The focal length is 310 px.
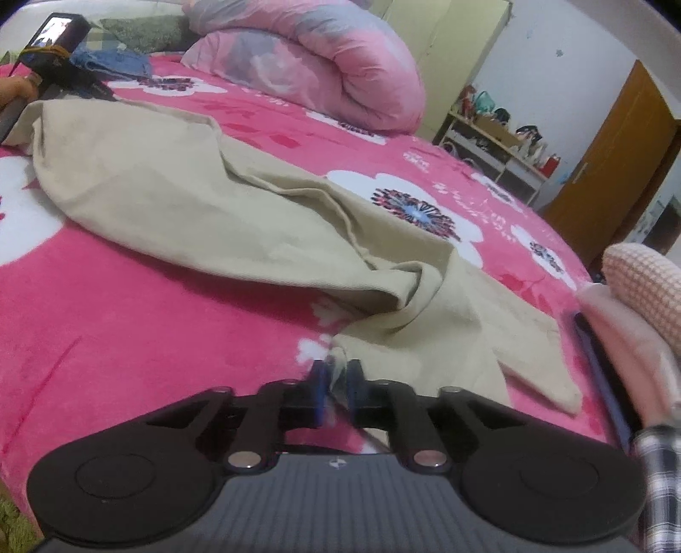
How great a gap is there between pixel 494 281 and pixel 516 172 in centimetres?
192.8

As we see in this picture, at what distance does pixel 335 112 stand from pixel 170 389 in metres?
0.765

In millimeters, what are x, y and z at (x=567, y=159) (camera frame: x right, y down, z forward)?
(1746, -1001, 1798)

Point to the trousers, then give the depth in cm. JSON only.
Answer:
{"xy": [192, 204], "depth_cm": 18.4}

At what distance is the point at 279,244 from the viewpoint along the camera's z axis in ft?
0.666

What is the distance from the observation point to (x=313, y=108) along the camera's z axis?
2.309ft

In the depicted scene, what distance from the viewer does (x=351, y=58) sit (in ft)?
1.958

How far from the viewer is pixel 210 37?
65.6 cm

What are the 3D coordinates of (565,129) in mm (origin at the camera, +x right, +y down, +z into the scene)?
(1734, -1228, 1720)

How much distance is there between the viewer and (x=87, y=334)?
122 mm

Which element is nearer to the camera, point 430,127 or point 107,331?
point 107,331

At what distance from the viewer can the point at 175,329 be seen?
5.97 inches

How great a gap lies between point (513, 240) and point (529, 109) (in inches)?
80.59

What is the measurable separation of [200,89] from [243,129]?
261mm

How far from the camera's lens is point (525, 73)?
165.9cm

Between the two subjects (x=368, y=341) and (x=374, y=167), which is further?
(x=374, y=167)

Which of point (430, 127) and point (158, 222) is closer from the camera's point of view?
point (158, 222)

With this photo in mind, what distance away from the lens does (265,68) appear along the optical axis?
25.77 inches
